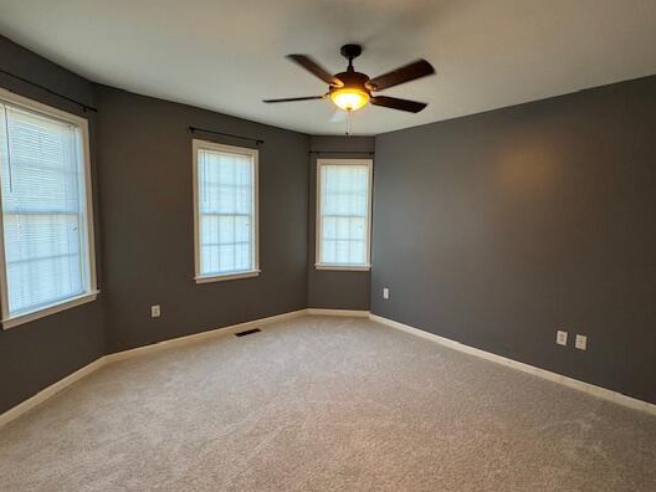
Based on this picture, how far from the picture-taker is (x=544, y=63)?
7.61 feet

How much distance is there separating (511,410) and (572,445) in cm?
44

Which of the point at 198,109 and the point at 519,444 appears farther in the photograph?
the point at 198,109

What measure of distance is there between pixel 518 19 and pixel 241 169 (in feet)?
10.3

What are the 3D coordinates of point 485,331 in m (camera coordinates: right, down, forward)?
(1.67, 0.90, 3.53)

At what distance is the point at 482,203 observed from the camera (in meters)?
3.50

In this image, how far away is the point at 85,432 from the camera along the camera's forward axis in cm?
225

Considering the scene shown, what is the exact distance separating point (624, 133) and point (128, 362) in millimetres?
4778

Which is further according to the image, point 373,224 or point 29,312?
point 373,224

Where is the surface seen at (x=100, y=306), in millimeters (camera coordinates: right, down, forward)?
(-2125, 562, 3197)

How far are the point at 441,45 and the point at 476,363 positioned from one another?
114 inches

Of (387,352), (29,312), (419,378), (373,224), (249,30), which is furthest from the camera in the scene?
(373,224)

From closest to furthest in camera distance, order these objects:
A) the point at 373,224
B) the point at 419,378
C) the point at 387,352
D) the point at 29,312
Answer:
the point at 29,312, the point at 419,378, the point at 387,352, the point at 373,224

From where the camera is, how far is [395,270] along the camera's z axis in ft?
14.4

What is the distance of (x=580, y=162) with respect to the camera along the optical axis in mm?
2818

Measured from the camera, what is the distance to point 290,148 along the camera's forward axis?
176 inches

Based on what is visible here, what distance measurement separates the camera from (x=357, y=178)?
4.66 metres

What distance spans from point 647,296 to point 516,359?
1.22 metres

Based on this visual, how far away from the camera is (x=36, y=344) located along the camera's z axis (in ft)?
8.36

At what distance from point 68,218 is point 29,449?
5.54 ft

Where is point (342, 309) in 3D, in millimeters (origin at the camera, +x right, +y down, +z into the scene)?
(214, 919, 4839)

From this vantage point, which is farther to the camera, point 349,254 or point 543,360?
point 349,254

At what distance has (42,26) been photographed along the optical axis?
2097 millimetres
